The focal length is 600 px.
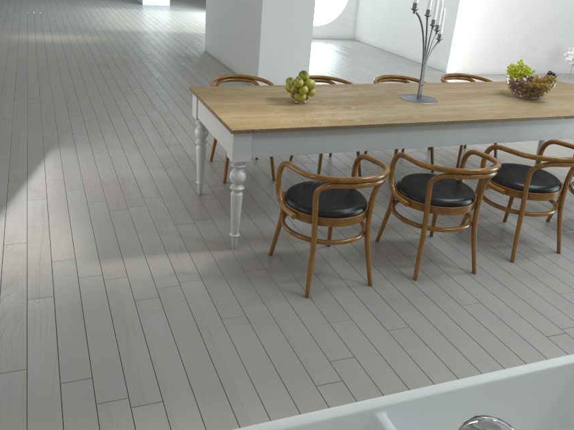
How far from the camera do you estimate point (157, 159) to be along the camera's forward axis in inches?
198

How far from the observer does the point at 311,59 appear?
32.1 ft

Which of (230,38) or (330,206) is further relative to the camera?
(230,38)

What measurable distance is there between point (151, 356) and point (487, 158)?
7.19ft

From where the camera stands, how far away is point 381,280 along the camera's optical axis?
3.53 meters

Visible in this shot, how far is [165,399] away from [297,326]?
2.63 ft

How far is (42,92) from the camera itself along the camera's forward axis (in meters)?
6.71

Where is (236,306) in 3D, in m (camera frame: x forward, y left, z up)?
(3.17, 0.26, -0.48)

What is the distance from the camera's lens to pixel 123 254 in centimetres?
355

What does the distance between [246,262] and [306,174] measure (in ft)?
2.68

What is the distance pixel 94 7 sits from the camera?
13860 millimetres

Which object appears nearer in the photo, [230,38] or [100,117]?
[100,117]

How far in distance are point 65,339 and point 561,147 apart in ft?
17.6

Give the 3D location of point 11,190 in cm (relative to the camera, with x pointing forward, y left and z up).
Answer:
(425, 199, 18)

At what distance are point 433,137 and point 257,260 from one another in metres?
1.39

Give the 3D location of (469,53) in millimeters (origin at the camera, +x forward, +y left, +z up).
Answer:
(9422, -2869, 2542)

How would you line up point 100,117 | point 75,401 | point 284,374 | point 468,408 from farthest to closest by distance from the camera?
point 100,117 > point 284,374 > point 75,401 > point 468,408

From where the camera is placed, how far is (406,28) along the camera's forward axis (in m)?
10.5

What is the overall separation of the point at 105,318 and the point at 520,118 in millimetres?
2933

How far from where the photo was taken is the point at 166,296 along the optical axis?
3.20 m

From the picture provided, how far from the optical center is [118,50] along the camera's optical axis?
9303 mm

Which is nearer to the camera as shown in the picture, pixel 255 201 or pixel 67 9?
pixel 255 201

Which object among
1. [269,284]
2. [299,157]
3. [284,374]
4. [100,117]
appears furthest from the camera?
[100,117]
